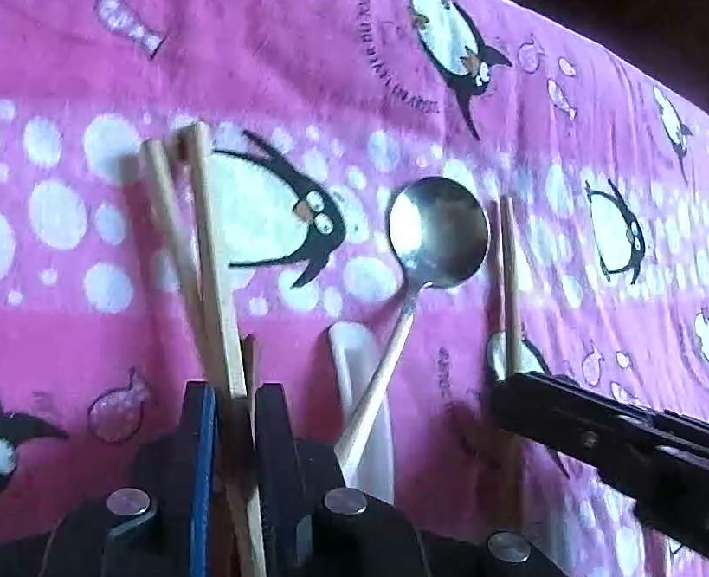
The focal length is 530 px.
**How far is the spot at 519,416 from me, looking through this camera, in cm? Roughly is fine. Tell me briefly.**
The camera is 17 cm from the spot at 519,416.

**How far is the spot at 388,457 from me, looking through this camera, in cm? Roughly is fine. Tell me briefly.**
The camera is 15 cm from the spot at 388,457.

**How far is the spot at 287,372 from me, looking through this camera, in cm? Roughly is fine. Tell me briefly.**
The camera is 15 cm from the spot at 287,372.

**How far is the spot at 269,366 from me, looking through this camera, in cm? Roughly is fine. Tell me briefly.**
The camera is 15 cm from the spot at 269,366.

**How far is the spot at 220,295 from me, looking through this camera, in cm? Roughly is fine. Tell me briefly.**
The camera is 14 cm from the spot at 220,295.

